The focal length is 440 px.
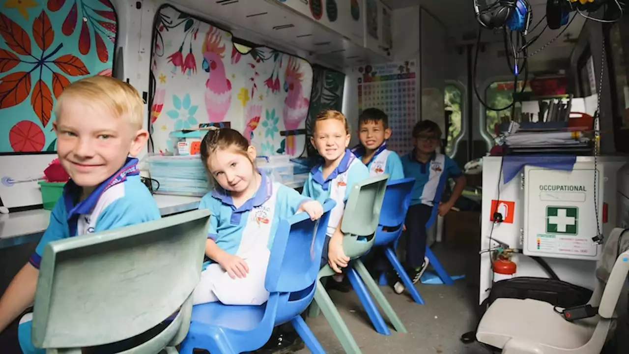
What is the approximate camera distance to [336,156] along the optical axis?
2139 millimetres

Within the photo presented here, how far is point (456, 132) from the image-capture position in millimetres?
5293

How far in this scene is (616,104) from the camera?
8.41 feet

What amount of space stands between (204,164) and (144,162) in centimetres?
39

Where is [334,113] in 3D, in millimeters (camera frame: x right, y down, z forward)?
(99, -314, 2174)

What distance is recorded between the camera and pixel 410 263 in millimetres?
2682

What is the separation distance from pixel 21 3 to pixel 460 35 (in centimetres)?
405

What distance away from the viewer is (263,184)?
1.64 metres

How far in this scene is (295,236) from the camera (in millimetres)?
1219

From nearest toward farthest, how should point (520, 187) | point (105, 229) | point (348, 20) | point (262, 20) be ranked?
point (105, 229), point (520, 187), point (262, 20), point (348, 20)

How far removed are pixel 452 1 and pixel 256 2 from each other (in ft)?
6.75

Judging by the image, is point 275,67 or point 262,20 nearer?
point 262,20

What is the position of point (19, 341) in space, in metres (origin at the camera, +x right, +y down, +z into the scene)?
(-0.62, 0.35, 0.92)

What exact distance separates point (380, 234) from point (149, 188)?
109 centimetres

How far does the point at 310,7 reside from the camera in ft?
7.63

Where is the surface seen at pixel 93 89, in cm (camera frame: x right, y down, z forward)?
(-48, -19, 95)

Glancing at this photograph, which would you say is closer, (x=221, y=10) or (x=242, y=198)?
(x=242, y=198)

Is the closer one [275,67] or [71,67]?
[71,67]

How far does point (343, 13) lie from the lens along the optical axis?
2.72 m

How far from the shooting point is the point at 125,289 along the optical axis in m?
0.78

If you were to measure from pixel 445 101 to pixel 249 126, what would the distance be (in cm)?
333

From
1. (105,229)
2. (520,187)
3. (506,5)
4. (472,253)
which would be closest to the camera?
(105,229)

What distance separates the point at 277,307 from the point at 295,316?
0.17 m
